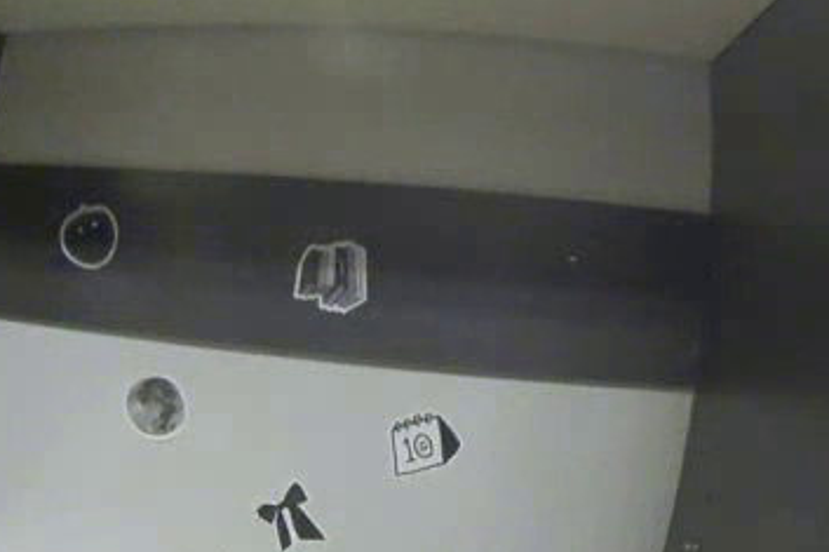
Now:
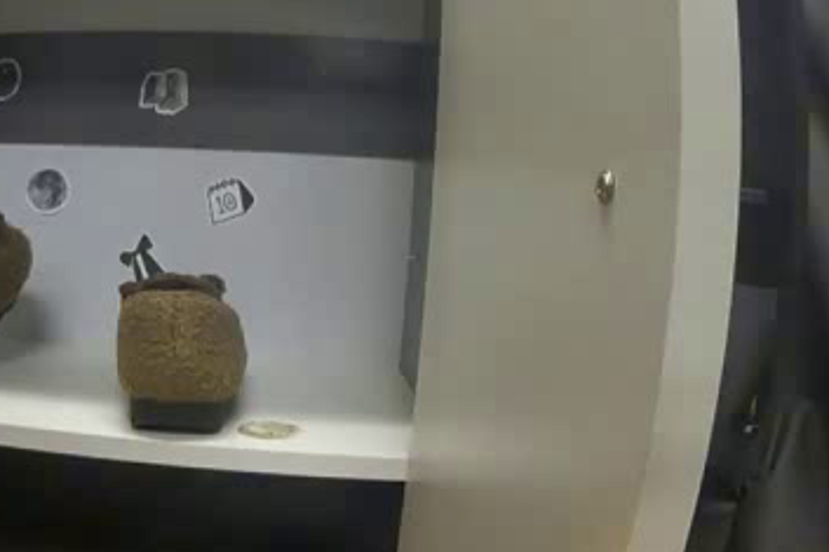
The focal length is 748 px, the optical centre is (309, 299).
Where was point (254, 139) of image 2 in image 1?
[462, 354]
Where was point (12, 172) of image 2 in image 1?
[106, 377]
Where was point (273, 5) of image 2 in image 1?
[498, 146]
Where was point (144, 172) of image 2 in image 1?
[299, 393]
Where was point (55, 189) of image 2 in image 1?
[166, 406]
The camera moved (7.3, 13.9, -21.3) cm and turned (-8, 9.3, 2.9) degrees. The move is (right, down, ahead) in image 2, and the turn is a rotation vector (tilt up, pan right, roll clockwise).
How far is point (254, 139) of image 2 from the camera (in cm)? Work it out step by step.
In image 1: (462, 354)
Lens distortion: too large to triangulate
Depth: about 67.4 cm
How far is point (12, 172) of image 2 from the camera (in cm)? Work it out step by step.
In image 1: (106, 377)
Lens distortion: too large to triangulate
Depth: about 67.3 cm
